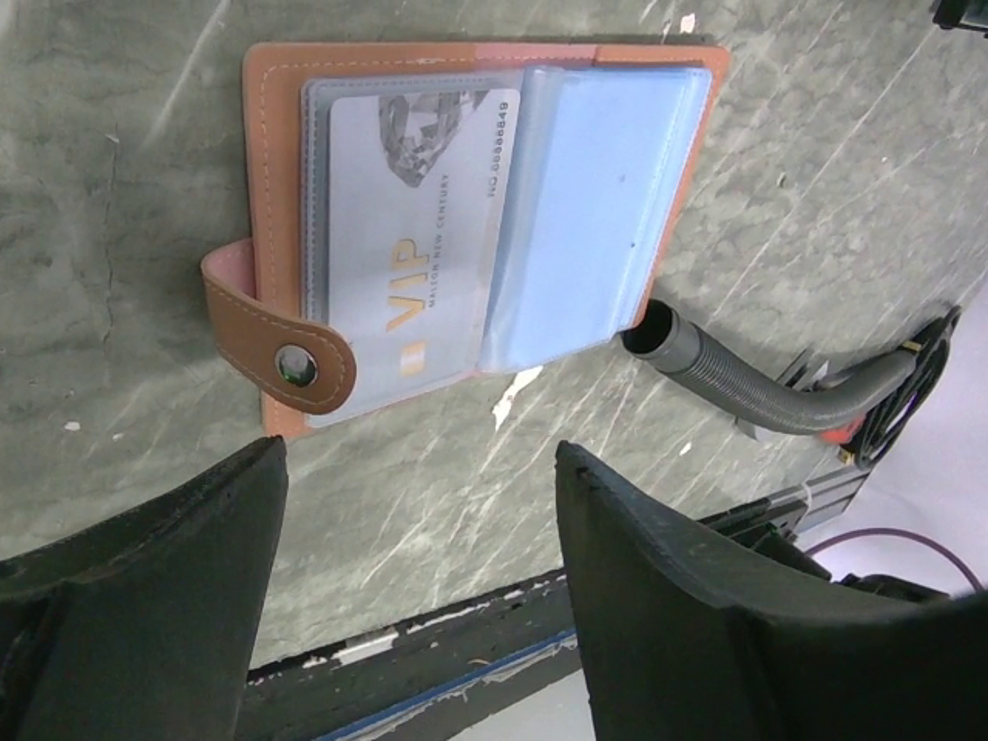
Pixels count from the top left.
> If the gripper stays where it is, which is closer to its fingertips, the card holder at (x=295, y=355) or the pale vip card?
card holder
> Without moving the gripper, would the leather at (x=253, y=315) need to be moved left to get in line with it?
No
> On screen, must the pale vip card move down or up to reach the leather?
down
